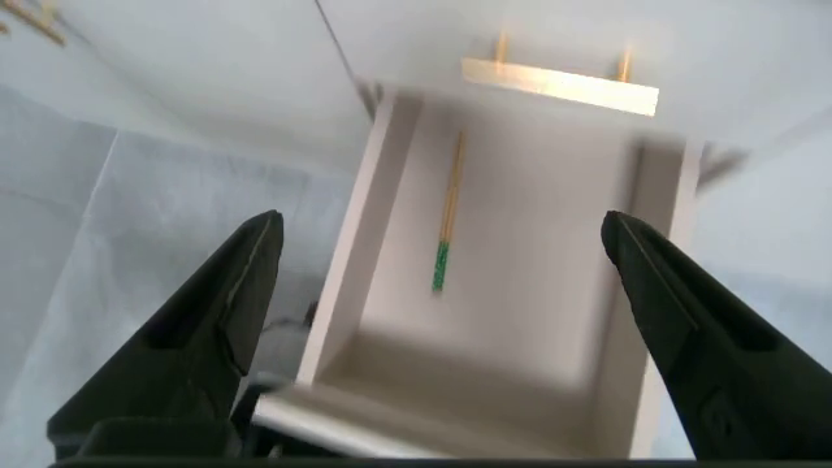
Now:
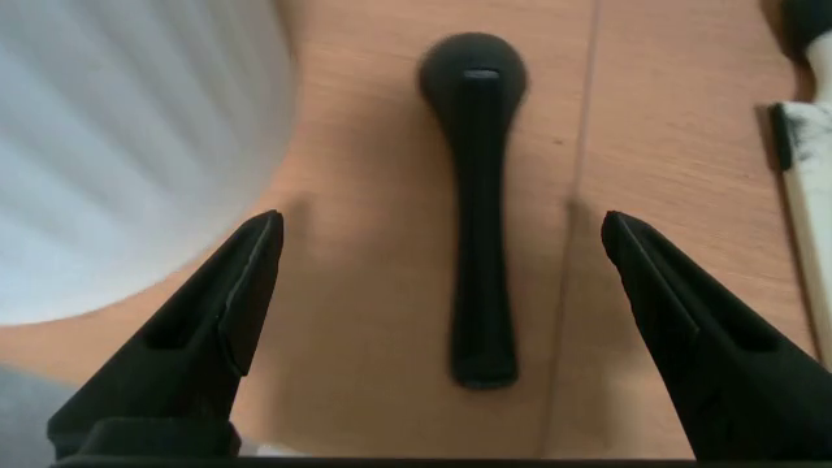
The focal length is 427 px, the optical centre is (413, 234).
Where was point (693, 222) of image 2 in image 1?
out of view
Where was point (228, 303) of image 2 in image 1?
on the gripper
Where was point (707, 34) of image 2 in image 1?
out of view
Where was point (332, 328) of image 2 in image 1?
out of view
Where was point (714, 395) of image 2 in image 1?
on the gripper
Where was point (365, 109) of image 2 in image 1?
out of view
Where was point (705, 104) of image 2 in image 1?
out of view
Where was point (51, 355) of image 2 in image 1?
out of view
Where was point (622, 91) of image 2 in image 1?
out of view
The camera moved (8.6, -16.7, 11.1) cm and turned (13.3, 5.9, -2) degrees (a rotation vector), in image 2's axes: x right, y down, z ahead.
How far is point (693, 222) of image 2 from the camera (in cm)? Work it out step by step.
Match in image 1: out of view, so can't triangulate
Depth ≈ 15.0 cm
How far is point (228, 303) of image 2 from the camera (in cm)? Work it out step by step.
Match in image 1: it moves with the camera, so can't triangulate
Depth ≈ 8.6 cm
